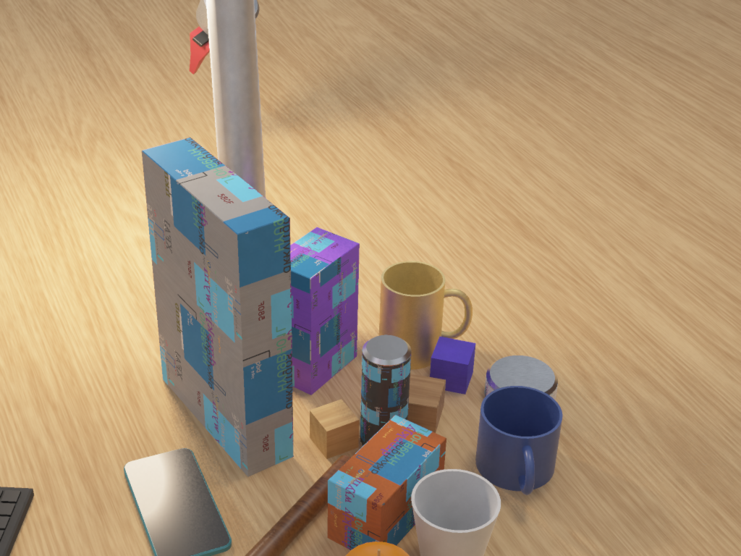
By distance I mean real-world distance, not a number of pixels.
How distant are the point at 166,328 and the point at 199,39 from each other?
0.519m

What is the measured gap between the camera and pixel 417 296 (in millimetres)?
1378

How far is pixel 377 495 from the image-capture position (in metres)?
1.136

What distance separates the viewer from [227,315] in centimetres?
117.9

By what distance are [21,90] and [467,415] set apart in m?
1.150

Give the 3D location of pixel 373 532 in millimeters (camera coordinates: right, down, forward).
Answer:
(3, 252, 1150)

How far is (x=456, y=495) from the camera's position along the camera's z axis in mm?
1182

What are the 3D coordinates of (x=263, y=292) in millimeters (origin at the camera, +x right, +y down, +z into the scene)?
(-107, 14, 1154)

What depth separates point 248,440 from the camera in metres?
1.243

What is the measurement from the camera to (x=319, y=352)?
4.498ft

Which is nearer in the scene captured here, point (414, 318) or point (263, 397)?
point (263, 397)

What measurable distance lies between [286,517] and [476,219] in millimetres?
696

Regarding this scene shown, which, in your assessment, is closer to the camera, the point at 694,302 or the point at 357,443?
the point at 357,443

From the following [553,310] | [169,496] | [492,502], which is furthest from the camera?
[553,310]

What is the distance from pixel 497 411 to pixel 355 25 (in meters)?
1.287

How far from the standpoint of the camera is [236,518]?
1219mm

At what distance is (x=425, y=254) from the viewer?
166.2cm
